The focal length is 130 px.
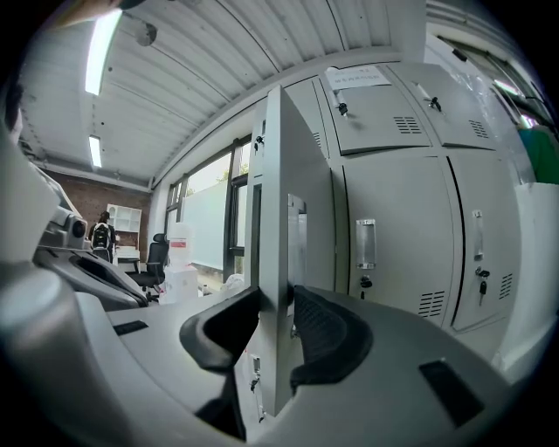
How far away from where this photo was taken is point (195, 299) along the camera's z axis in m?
1.225

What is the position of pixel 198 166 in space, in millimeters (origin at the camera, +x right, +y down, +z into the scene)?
(-1543, -1095, 2285)

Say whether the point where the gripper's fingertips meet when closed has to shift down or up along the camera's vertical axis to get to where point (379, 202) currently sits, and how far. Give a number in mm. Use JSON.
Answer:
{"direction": "up", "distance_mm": 95}

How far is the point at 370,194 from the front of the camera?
26.5cm

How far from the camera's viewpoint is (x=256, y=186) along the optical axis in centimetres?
45.6

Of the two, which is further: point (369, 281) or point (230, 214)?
point (230, 214)

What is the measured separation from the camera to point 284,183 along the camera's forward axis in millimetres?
107

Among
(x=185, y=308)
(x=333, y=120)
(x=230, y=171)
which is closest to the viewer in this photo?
(x=333, y=120)

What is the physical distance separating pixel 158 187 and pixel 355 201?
4.400 m

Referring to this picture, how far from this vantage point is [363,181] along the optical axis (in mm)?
276

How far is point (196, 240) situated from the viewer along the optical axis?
202.1 cm

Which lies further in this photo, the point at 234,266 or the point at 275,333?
the point at 234,266

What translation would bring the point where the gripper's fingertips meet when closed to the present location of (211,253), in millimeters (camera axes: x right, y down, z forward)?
(-932, 413, 1669)

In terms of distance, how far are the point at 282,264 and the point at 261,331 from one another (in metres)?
0.065

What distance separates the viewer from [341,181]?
305mm

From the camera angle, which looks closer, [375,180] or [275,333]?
[275,333]

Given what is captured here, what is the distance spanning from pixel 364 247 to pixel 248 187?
1.334 ft

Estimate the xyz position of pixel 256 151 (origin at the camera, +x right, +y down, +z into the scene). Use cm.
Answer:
(-7.9, -27.1, 47.3)

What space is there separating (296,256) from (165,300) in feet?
6.400

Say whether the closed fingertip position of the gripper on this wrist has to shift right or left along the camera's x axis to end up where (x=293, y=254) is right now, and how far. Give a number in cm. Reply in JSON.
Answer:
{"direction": "right", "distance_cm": 2.1}

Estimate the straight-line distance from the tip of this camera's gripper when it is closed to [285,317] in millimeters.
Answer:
33

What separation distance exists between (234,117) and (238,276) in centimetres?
192.4

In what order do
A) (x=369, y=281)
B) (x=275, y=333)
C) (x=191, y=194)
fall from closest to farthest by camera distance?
1. (x=275, y=333)
2. (x=369, y=281)
3. (x=191, y=194)

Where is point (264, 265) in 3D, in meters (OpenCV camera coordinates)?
(-0.010, 0.035, 0.101)

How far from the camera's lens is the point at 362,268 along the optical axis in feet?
0.835

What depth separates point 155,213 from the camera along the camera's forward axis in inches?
106.17

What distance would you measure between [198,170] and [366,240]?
2.906 m
